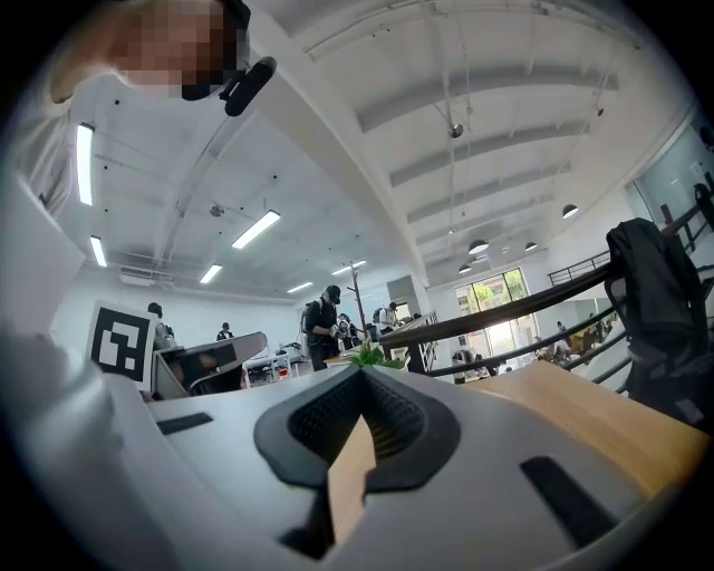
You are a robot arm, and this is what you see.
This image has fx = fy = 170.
The depth of the spot at pixel x=465, y=245 is 6.16 metres.
In the real scene, the spot at pixel x=363, y=280 and the spot at pixel x=215, y=202 are separated by 5.12 metres, point to point.
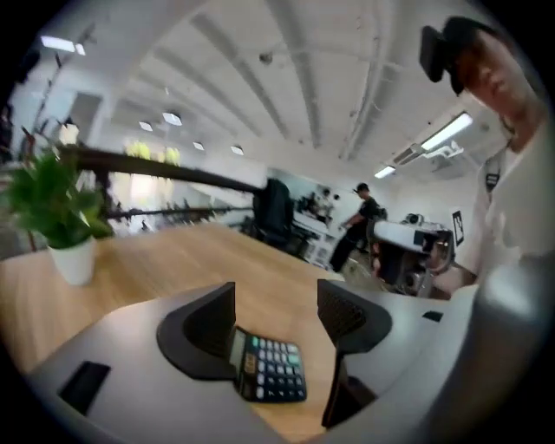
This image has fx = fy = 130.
The depth of the spot at pixel x=234, y=167 is 6.35 metres.
In the real scene, the spot at pixel x=234, y=167 and the spot at pixel x=358, y=160 are separated by 5.90 metres, point to point.
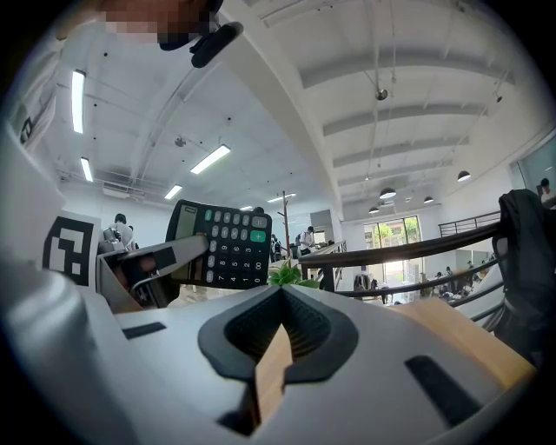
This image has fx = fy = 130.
The depth of the spot at pixel x=235, y=116 is 2.24 metres.
In the real scene, the spot at pixel x=373, y=123 and the spot at pixel x=235, y=116 are separated by 3.24 metres, point to point.
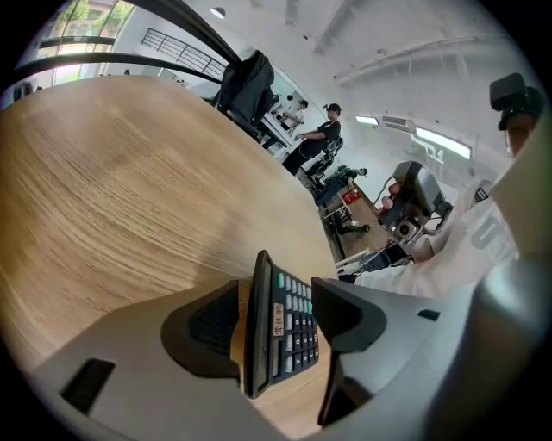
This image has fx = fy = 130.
The depth of the spot at pixel x=310, y=221 is 0.41 metres.
In the real scene, the spot at pixel x=310, y=221 and the spot at pixel x=244, y=251 are separated by 0.29 metres, point to point.
